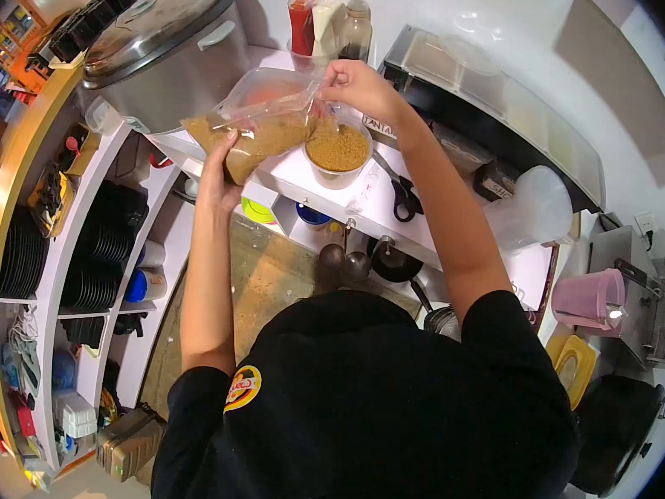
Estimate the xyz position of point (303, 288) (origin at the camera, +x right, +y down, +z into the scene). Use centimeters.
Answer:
(-14.5, 20.0, 132.3)

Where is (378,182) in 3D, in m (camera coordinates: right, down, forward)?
(0.089, -0.129, 0.490)

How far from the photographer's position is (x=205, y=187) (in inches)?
12.43

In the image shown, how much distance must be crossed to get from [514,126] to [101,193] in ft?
3.468

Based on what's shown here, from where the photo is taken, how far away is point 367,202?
1.587 feet

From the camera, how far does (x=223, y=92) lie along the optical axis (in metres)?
0.467

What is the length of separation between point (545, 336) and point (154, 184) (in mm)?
1370

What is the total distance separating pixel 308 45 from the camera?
0.419m

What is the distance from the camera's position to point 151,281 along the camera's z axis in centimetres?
103.1

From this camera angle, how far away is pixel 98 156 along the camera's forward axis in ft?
1.675

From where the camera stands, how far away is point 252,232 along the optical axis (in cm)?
133.5

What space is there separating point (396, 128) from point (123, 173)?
1035 millimetres

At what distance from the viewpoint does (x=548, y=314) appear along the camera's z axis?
43.4cm

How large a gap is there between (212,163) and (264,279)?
3.468ft

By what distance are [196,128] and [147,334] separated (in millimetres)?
1297

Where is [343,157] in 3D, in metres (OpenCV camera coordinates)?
(0.019, -0.145, 0.395)

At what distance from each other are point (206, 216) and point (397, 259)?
1.101m

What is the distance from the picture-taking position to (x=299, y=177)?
48.8 cm
